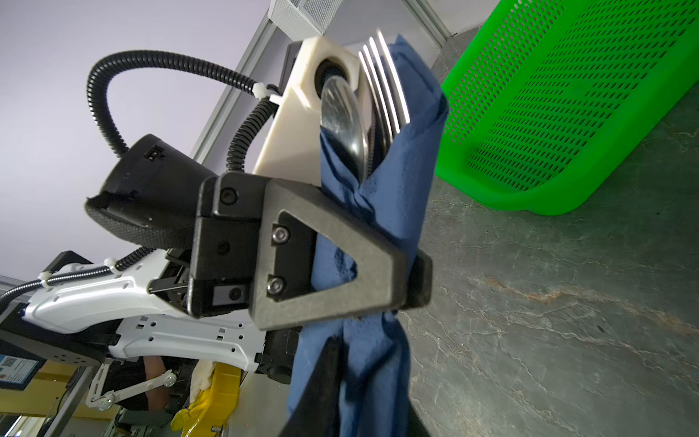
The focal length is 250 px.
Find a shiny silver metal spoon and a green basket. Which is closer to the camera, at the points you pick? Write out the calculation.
Shiny silver metal spoon: at (340, 117), depth ~ 9.7 cm
Green basket: at (569, 76), depth ~ 33.7 cm
Depths: 9.7 < 33.7
Closer: shiny silver metal spoon
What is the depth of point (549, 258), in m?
0.270
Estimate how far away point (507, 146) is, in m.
0.366
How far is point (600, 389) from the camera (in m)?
0.202
